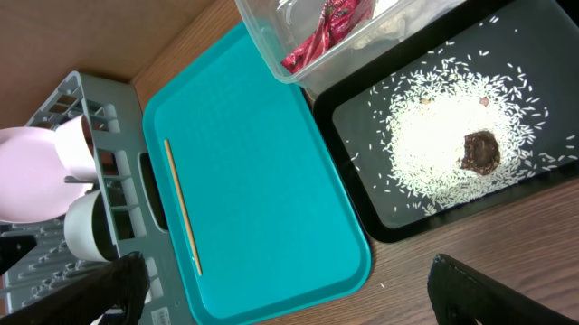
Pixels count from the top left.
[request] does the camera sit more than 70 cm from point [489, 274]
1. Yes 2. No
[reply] 2
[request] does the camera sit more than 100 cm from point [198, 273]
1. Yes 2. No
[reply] 2
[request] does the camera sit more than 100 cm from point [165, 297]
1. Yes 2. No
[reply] 2
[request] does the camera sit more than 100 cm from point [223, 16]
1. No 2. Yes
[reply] 1
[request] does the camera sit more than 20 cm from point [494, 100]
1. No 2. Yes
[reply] 2
